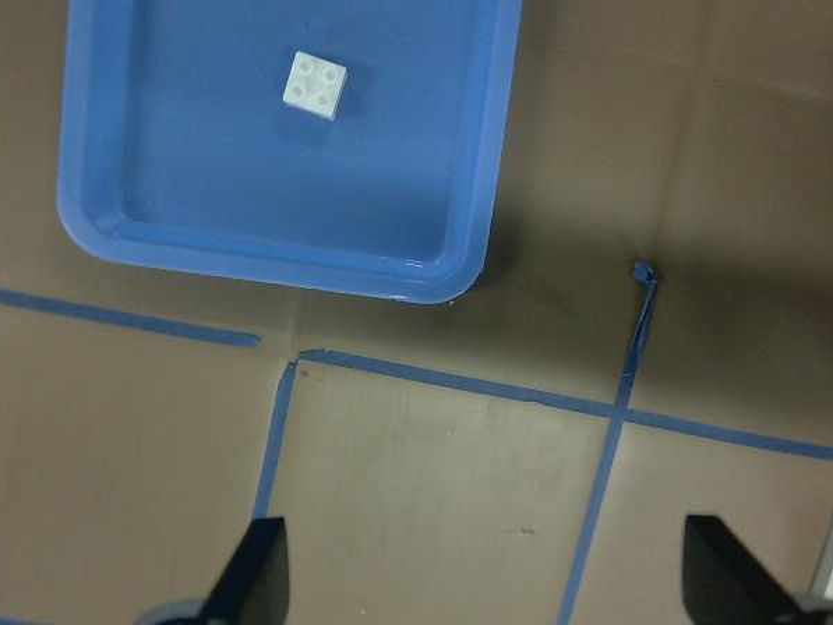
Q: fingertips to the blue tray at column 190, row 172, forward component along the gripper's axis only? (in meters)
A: Around 0.277 m.
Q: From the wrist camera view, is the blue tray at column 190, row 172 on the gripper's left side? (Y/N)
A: Y.
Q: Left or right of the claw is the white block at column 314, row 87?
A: Left.
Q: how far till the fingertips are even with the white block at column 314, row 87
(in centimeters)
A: Around 26.4 cm.
